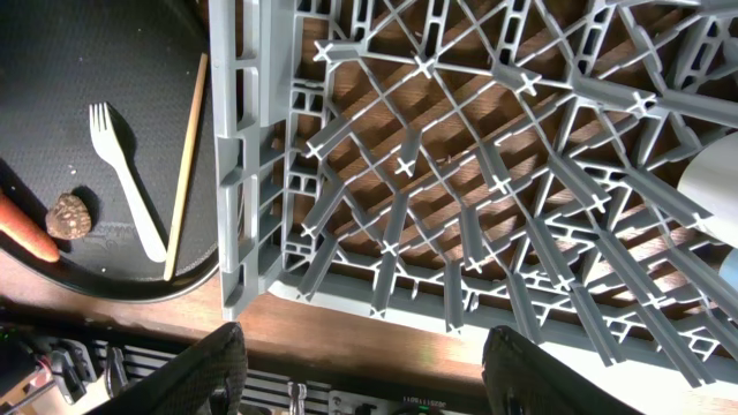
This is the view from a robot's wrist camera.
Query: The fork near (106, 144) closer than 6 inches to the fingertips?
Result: no
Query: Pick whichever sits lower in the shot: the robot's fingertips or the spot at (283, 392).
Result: the spot at (283, 392)
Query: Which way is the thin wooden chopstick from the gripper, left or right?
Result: left
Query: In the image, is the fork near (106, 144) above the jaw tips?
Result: yes
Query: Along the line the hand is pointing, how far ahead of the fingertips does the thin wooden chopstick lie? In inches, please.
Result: 9.8
